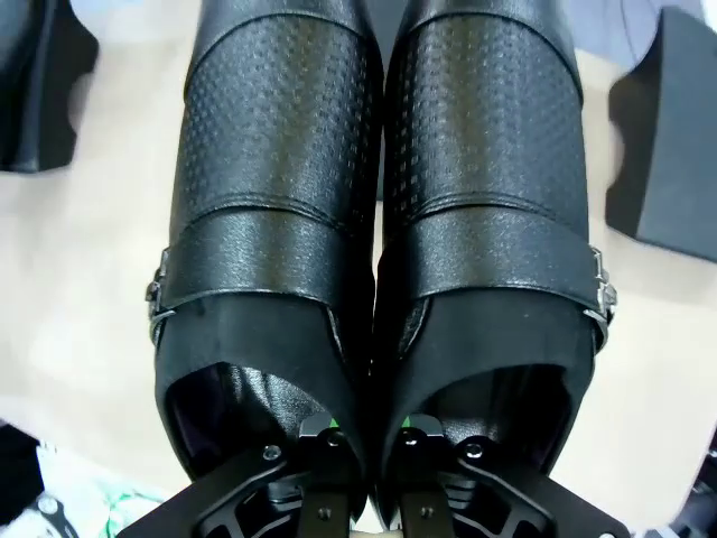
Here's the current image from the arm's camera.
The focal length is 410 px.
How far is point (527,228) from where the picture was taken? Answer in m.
Its depth is about 0.090 m.

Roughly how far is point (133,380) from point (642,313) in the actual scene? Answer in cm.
That's roughly 58.7 cm.

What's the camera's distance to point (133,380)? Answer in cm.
The camera is 41.0 cm from point (133,380).

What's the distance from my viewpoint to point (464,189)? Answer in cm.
Looks like 9.6 cm.

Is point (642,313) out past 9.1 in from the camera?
Yep.

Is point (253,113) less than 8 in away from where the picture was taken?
Yep.

